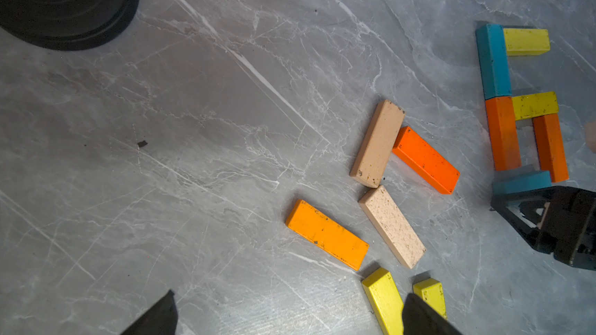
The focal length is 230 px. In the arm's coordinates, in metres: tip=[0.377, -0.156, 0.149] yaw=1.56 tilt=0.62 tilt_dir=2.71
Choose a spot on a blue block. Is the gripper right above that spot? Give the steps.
Blue block: pixel (493, 60)
Spot straight below the gripper: (253, 245)
Gap right in the image ≈ 0.307 m
Gap up in the image ≈ 0.206 m
Image right, in the arm's axes = (cos(yaw), sin(yaw)) = (cos(1.56), sin(1.56)) = (0.011, 1.000)
Image up, in the arm's axes = (-sin(yaw), cos(yaw)) = (-1.000, 0.011)
Move = gap right · image right + gap up · image up = 0.307 · (0.011, 1.000) + 0.206 · (-1.000, 0.011) = (-0.203, 0.309) m
New position = tip + move = (0.377, -0.156) + (-0.203, 0.309) = (0.174, 0.153) m
Distance to move = √((-0.203)² + 0.309²) = 0.370 m
Lined up (within 0.02 m)? 0.370 ≥ 0.02, so no
